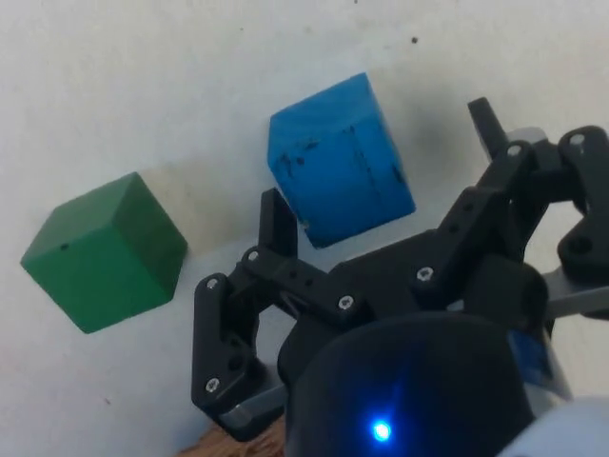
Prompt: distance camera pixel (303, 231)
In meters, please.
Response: 0.314 m.

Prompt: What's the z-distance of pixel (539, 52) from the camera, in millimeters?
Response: The depth is 265 mm.

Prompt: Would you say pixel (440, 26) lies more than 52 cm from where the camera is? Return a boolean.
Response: false

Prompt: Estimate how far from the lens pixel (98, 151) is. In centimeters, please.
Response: Somewhere near 28.7 cm.

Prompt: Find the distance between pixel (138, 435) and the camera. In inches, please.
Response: That's 15.9 in.

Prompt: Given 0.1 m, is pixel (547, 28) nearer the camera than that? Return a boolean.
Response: false

